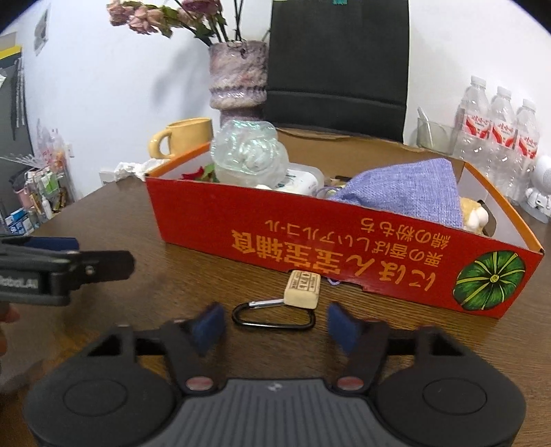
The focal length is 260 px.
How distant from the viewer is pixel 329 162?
35.9 cm

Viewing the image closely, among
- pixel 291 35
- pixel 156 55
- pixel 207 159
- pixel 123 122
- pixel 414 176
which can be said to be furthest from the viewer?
pixel 123 122

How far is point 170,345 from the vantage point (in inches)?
2.86

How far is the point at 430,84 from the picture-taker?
14.34 inches

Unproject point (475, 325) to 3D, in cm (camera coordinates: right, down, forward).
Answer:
(15.6, 6.2, 14.8)

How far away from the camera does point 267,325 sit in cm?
16.0

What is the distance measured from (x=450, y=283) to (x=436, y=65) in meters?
0.470

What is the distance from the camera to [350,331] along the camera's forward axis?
0.094 metres

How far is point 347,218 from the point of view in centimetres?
15.3

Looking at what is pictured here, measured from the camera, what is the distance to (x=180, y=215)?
208mm

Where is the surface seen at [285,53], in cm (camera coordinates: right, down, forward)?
(1.7, -34.9, 36.6)

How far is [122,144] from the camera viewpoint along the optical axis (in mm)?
838

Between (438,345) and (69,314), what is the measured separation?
9.88 inches

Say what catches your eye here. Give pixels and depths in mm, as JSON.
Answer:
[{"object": "red cardboard box", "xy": [241, 220], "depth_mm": 185}, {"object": "purple cloth", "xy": [406, 189], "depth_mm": 183}, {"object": "wooden tag", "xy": [303, 289], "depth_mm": 166}, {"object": "black carabiner", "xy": [274, 320], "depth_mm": 168}]

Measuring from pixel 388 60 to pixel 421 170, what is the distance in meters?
0.260

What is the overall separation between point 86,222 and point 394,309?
15.00 inches

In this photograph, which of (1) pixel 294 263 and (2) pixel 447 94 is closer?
(1) pixel 294 263

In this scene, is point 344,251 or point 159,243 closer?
point 344,251
